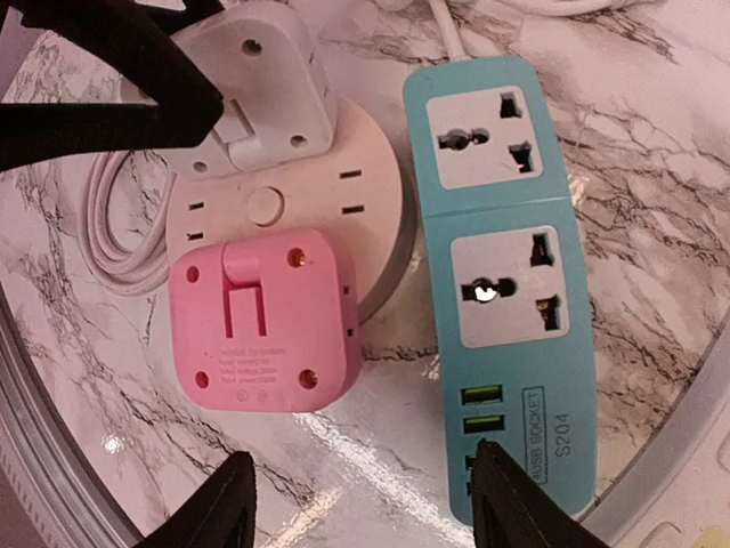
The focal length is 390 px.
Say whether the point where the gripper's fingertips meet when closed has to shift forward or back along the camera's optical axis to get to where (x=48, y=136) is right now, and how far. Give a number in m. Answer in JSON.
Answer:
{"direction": "back", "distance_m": 0.028}

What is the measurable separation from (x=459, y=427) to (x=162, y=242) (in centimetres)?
16.5

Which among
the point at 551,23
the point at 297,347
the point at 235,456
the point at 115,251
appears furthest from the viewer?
the point at 115,251

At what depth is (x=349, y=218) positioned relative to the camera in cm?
13.0

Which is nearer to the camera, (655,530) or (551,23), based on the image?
(655,530)

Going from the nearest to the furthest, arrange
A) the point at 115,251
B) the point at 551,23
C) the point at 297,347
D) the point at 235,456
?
1. the point at 235,456
2. the point at 297,347
3. the point at 551,23
4. the point at 115,251

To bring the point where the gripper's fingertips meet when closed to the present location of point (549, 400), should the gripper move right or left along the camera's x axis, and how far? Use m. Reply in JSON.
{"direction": "right", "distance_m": 0.057}

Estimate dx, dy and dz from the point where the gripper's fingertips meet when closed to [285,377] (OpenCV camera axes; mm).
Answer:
(-22, -20, 20)

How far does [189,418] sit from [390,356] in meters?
0.107

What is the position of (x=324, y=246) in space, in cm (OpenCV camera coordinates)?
(-0.9, -0.7, 11.3)

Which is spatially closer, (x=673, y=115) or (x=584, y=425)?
(x=584, y=425)

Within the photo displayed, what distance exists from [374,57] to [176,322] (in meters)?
0.143

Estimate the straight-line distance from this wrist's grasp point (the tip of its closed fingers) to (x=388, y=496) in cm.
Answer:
6.6

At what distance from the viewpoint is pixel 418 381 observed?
147mm

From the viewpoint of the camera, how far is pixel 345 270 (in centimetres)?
11.8

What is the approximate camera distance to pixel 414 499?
0.464 feet

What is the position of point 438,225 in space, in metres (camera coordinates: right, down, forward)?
(0.026, -0.014, 0.120)

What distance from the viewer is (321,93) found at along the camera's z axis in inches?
4.46

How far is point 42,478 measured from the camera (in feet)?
0.704

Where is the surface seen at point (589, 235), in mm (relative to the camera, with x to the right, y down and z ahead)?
(89, -14, 133)

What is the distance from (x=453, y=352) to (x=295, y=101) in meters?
0.090

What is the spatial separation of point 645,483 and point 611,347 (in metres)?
0.054

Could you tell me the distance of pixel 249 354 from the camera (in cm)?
11.8

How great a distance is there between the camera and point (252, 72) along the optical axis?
103 mm

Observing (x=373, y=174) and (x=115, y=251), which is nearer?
(x=373, y=174)

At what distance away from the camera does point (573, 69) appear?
139 mm

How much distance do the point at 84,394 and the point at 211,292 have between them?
16.3 cm
